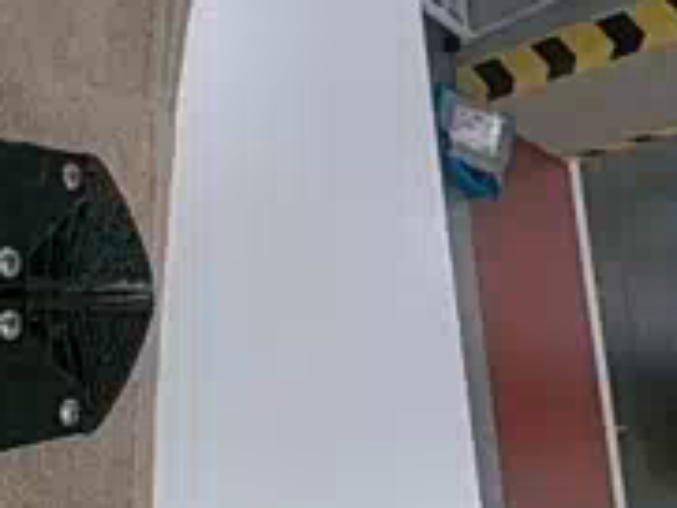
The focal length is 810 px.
Q: distance between the point at x=488, y=341 and the point at x=476, y=39? Measure in metres. 0.88
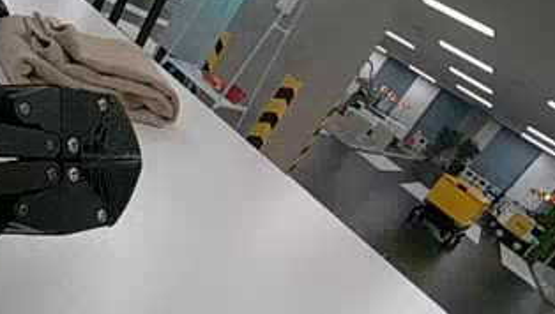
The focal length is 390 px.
Q: distance between the point at x=225, y=203 and the point at x=223, y=117? Measure in metres. 2.21
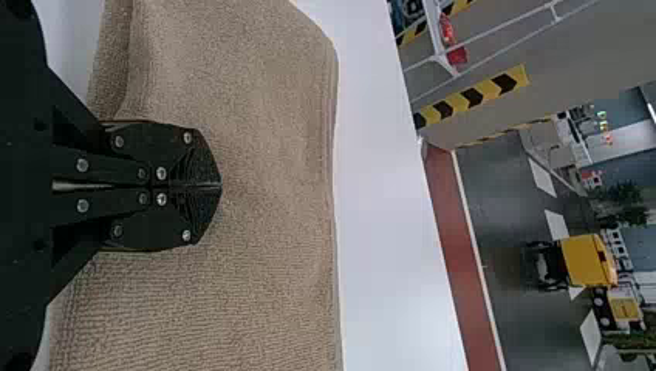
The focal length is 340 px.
Q: distance between the point at x=451, y=187 and the point at x=410, y=207? Measure in metres. 2.58
